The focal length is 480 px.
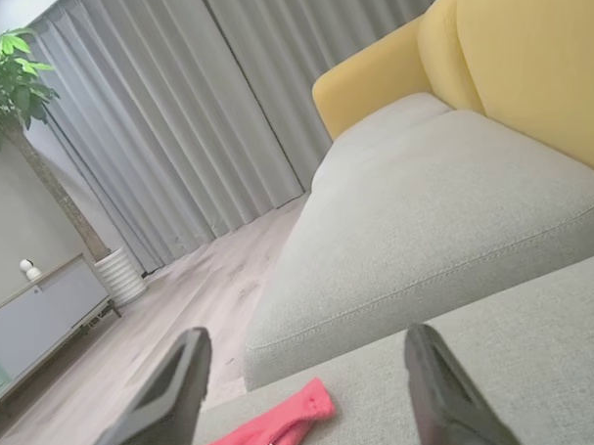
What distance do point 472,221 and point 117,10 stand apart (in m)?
3.849

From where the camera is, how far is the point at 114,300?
3331 millimetres

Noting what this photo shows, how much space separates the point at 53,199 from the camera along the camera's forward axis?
374.4cm

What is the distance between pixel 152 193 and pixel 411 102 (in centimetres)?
251.3

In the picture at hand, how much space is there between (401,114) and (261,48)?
6.448ft

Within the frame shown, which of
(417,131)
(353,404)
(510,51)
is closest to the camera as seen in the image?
(353,404)

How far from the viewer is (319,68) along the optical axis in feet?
12.341

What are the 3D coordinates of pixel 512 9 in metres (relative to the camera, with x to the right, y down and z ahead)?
(0.365, -0.358, 0.872)

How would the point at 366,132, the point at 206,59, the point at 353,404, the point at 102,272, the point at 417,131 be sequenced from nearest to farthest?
the point at 353,404 < the point at 417,131 < the point at 366,132 < the point at 102,272 < the point at 206,59

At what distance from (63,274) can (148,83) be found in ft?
5.586

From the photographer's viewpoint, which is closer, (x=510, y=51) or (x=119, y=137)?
(x=510, y=51)

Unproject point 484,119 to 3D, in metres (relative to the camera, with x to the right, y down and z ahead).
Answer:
(0.458, -0.247, 1.222)

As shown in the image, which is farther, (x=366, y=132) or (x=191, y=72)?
(x=191, y=72)

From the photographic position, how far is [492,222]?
0.616m

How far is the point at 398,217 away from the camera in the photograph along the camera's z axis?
30.29 inches

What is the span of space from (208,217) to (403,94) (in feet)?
6.624

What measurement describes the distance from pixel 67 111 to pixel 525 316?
169.90 inches

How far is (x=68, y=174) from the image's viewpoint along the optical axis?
4028mm

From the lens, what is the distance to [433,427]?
0.081 m

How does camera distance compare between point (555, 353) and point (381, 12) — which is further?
point (381, 12)

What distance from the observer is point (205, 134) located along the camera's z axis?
3980 millimetres

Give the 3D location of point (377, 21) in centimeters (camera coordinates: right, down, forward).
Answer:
(56.3, -139.4, 362.8)

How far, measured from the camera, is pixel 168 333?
2.249 metres
